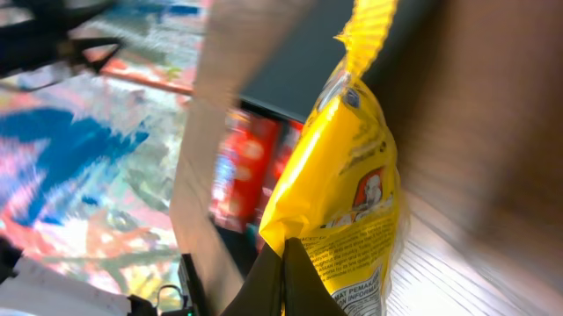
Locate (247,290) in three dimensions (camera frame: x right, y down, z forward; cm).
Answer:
(-0.7, 2.9, 6.1)

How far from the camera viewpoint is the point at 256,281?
0.065m

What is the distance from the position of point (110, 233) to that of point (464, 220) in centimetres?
143.6

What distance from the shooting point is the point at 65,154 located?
1.105 metres

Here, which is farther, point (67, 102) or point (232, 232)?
point (67, 102)

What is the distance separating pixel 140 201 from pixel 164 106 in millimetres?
448

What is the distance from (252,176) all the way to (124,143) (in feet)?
3.444

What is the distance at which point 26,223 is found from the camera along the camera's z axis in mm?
1133

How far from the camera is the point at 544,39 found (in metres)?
0.170

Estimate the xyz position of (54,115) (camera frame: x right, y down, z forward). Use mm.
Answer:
(-832, -154, 1046)

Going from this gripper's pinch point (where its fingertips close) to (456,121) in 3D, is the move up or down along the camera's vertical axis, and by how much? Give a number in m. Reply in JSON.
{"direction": "up", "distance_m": 0.061}

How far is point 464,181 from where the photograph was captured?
19.9 cm

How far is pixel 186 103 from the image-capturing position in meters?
1.219

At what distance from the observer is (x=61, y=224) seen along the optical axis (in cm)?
118.3

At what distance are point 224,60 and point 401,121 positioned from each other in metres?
0.558

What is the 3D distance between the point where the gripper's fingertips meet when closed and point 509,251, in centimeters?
16.3

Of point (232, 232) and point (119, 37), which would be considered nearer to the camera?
point (232, 232)

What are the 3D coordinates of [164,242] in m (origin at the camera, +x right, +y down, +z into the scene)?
(-0.560, 0.423, 1.398)

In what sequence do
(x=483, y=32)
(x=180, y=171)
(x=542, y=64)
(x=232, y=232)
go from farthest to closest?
(x=180, y=171) → (x=232, y=232) → (x=483, y=32) → (x=542, y=64)

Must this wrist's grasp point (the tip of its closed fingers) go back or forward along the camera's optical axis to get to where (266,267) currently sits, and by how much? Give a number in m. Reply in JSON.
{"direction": "back", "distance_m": 0.023}

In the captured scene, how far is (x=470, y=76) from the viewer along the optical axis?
0.667ft

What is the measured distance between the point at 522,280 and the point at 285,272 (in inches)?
6.92

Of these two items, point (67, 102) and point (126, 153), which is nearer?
point (67, 102)

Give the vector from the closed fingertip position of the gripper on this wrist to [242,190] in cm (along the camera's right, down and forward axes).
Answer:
(-4.2, 0.5, 23.9)

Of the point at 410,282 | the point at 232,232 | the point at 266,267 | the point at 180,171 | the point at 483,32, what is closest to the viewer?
the point at 266,267

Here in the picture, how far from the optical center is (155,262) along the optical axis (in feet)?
4.651

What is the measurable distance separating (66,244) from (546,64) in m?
1.568
